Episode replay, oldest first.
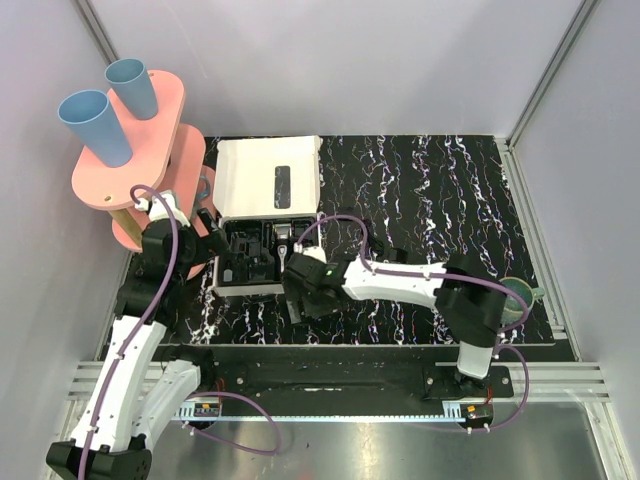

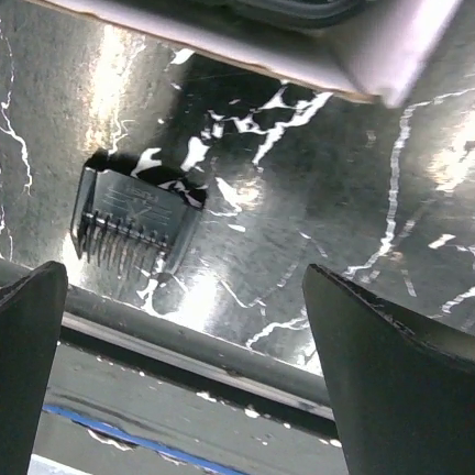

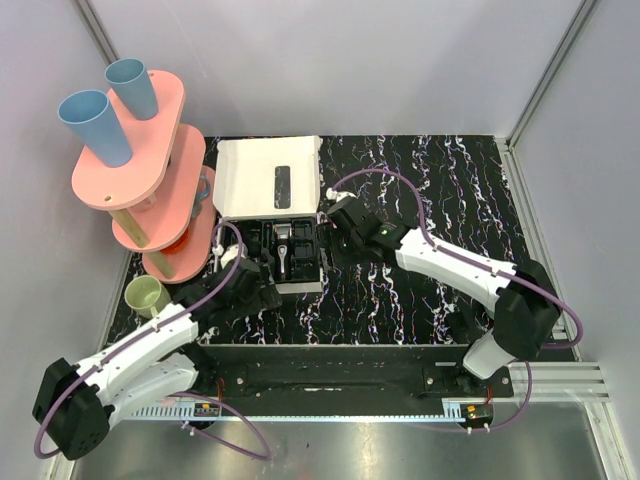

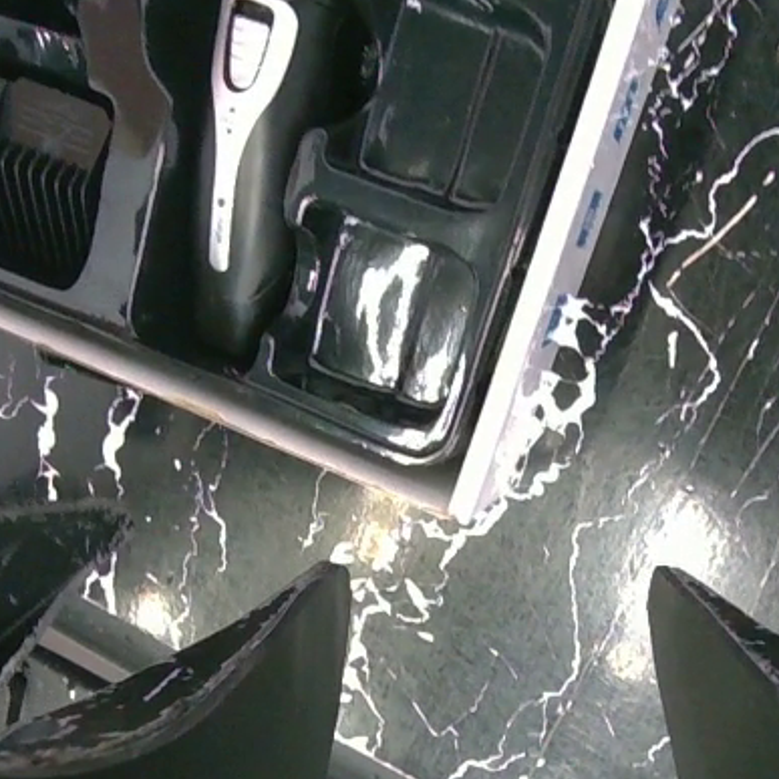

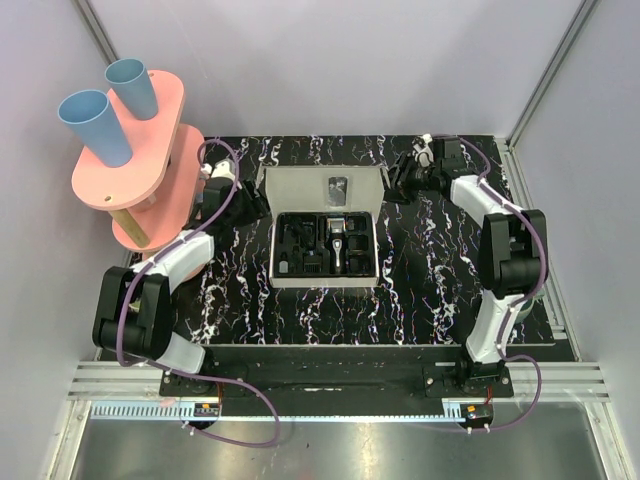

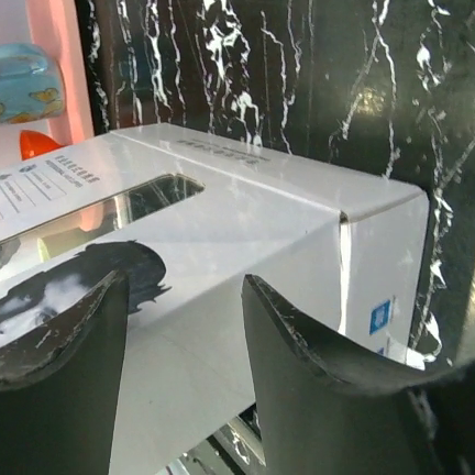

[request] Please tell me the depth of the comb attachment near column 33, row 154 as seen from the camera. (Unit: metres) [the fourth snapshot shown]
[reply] 0.242 m
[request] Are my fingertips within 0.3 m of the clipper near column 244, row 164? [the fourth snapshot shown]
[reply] Yes
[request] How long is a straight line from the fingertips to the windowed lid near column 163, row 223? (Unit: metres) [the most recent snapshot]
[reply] 0.062 m
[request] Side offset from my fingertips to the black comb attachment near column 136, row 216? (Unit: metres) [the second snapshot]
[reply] 0.019 m to the left
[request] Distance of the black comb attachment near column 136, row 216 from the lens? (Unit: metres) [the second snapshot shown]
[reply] 0.175 m
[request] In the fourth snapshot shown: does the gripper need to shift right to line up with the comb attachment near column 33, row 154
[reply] No
